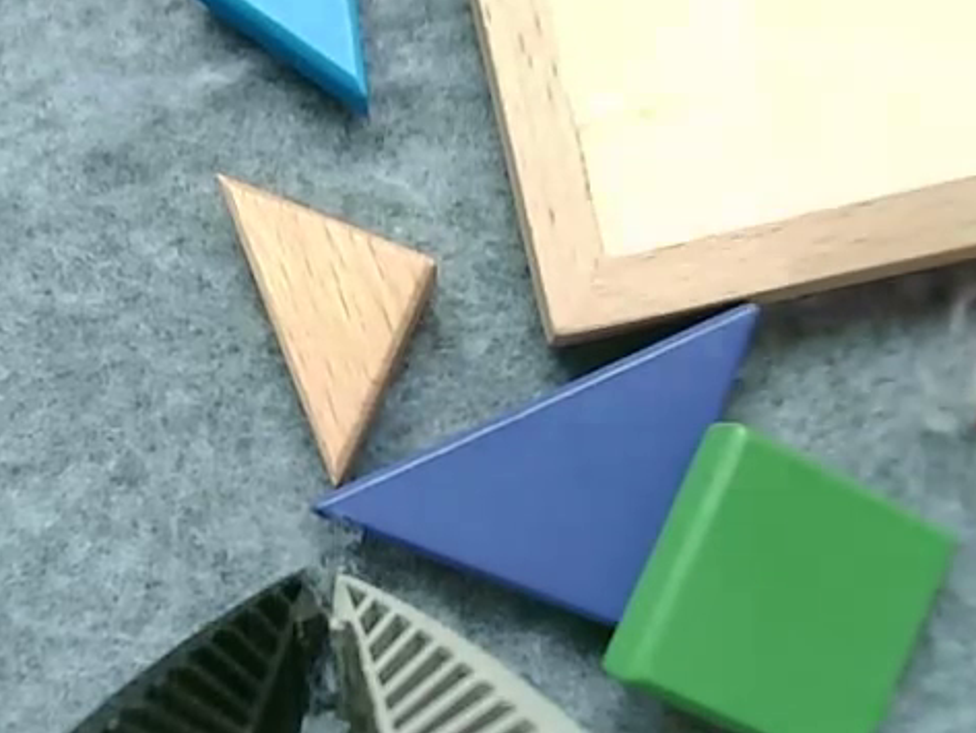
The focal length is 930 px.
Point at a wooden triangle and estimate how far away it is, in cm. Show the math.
Pixel: (341, 312)
Opposite edges: (274, 331), (434, 270)
Span in pixels = sqrt((434 - 274)^2 + (331 - 270)^2) = 171 px
Real span: about 2.4 cm
Distance = focal length * real span / span in pixels = 930 * 2.4 / 171 = 13.1 cm
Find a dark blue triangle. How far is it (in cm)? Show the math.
Pixel: (576, 480)
Opposite edges: (534, 404), (625, 601)
Span in pixels = sqrt((625 - 534)^2 + (601 - 404)^2) = 217 px
Real span: about 2.9 cm
Distance = focal length * real span / span in pixels = 930 * 2.9 / 217 = 12.4 cm
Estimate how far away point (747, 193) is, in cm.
12.9
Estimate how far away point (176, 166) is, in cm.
14.4
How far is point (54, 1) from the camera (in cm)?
14.8
